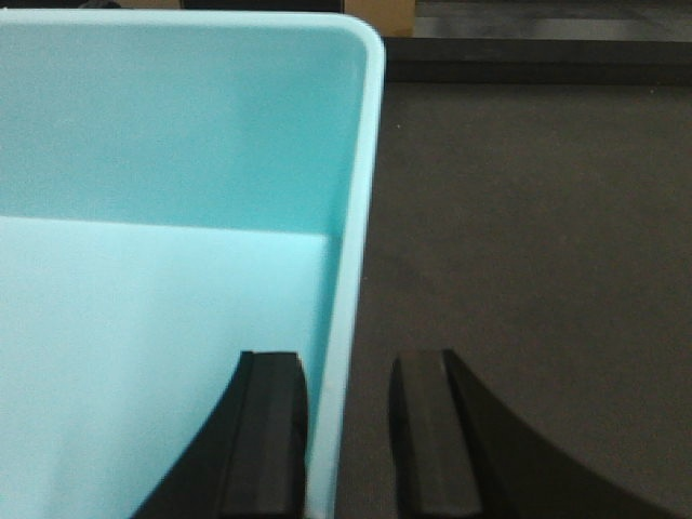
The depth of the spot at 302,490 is 9.1 centimetres.
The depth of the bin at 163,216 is 25.4 centimetres.
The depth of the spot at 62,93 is 22.1 centimetres.
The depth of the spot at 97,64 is 20.9 centimetres.
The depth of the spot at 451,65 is 84.5 centimetres.
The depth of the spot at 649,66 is 82.7 centimetres.
